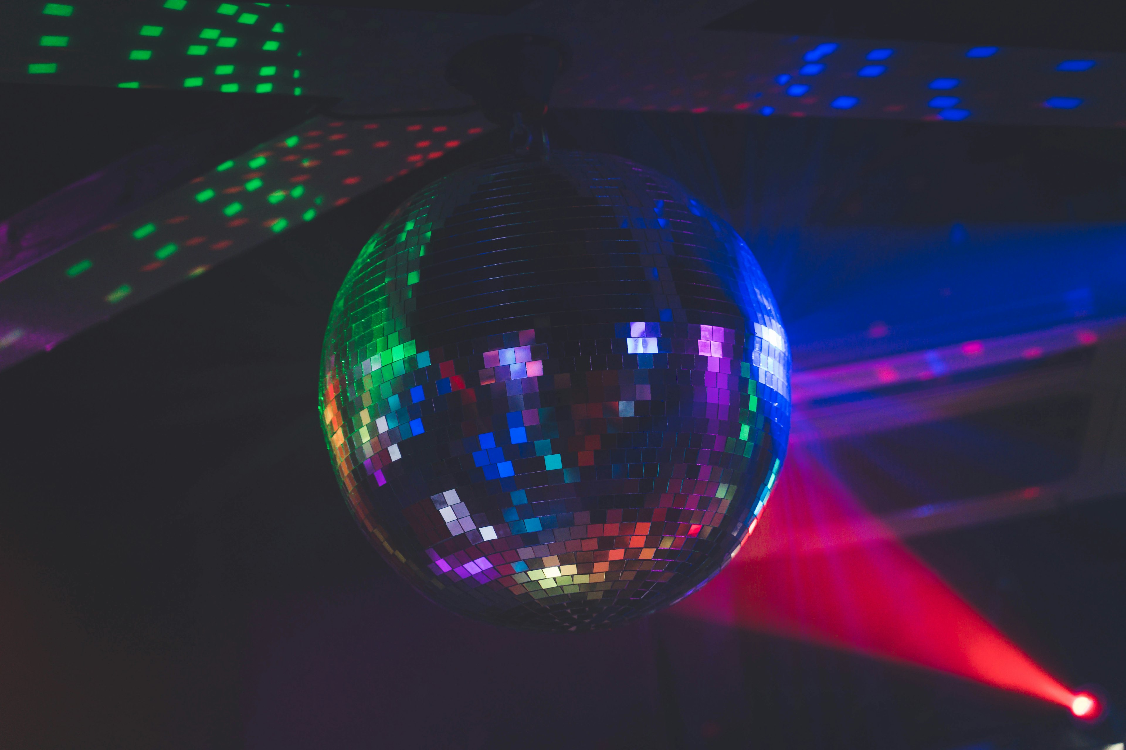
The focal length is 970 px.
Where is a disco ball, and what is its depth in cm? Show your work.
Pixel: (556, 391)
Endpoints: (519, 155), (590, 627)
Size in pixels = √((590 - 519)² + (627 - 155)²) = 477 px
Physical size ≈ 33.0 cm
Depth = focal length · physical size / size in pixels = 970 · 33.0 / 477 = 67.1 cm
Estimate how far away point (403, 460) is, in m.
0.670
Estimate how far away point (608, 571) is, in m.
0.674
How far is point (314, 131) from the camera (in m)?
0.898
